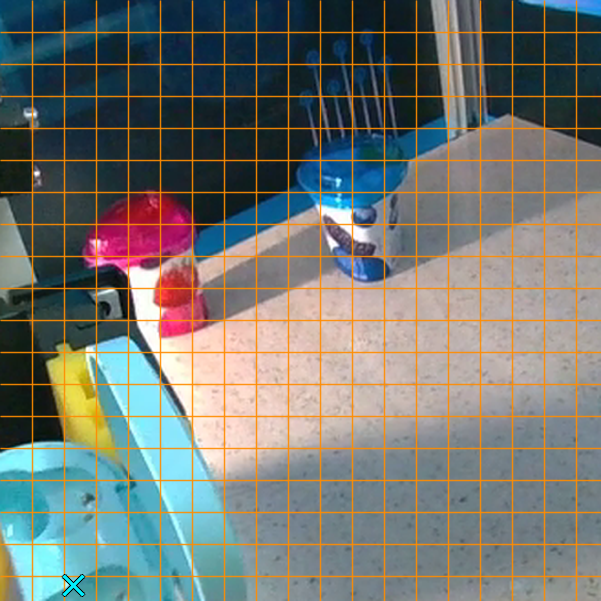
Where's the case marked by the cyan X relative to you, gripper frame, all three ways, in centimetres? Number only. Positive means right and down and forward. (-4.8, 3.7, 2.5)
